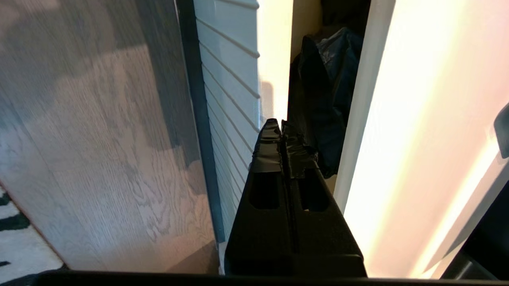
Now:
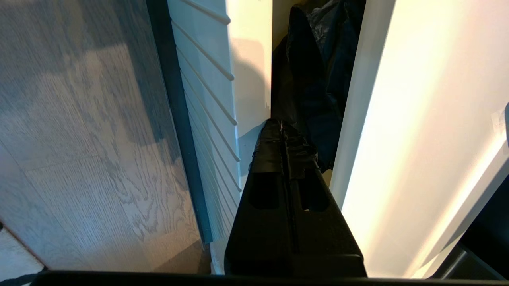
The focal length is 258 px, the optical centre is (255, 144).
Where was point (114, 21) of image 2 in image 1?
[140, 37]
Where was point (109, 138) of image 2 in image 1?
[130, 143]
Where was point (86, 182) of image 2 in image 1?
[106, 184]
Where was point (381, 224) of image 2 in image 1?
[382, 226]
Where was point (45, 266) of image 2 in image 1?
[64, 263]
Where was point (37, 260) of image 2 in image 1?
[58, 257]
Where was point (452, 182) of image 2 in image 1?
[449, 190]
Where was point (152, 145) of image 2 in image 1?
[168, 151]
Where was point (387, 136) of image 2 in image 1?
[385, 146]
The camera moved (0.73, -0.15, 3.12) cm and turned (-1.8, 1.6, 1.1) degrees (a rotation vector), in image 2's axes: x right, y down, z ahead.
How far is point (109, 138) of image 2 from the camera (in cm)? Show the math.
In image 1: (130, 143)
Lens distortion: small
Corrected for the turn = (130, 143) rotated by (1.8, -1.6, -1.1) degrees = (121, 137)
Parallax in x = 121 - 109 = 12 px
Pixels from centre = 121 - 255 = -134 px
Depth = (focal length · move right - pixels from centre · move ahead) / parallax = (258 · 0.73 - (-134) · 3.12) / 12 = (188.34 - (-418.08)) / 12 = 606.42 / 12 = 50.5 cm
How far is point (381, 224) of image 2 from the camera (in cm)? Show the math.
In image 1: (382, 226)
Lens distortion: small
Corrected for the turn = (382, 226) rotated by (1.8, -1.6, -1.1) degrees = (373, 214)
Parallax in y = 214 - 224 = -10 px
Pixels from centre = 214 - 144 = 70 px
Depth = (focal length · move down - pixels from centre · move ahead) / parallax = (258 · (-0.15) - 70 · 3.12) / (-10) = (-38.7 - 218.4) / (-10) = -257.1 / (-10) = 25.7 cm
